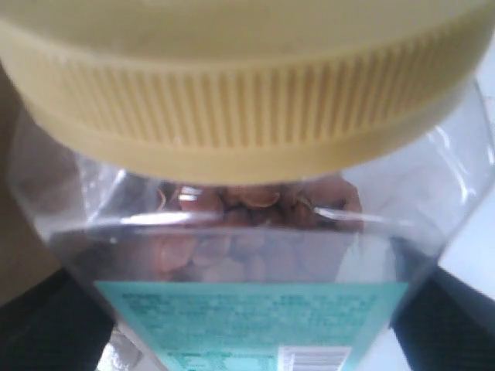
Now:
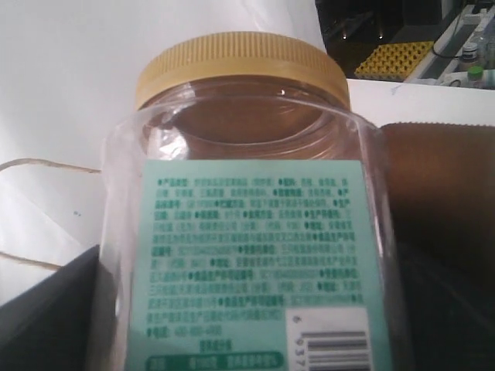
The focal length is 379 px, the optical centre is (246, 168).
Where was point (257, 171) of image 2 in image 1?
moved
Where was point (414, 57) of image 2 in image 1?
out of view
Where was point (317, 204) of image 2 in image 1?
moved
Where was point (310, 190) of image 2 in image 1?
moved
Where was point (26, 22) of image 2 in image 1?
out of view
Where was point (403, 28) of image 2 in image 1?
out of view
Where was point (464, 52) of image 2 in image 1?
out of view
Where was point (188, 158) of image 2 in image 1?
moved
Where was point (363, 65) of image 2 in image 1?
out of view
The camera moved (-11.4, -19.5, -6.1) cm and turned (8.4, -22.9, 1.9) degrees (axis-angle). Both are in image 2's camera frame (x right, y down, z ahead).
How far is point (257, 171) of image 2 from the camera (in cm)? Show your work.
Match in image 1: it moved, so can't triangulate
Estimated depth ≈ 8.5 cm
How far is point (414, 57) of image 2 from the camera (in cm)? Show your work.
Match in image 1: out of view, so can't triangulate
Estimated depth ≈ 225.0 cm
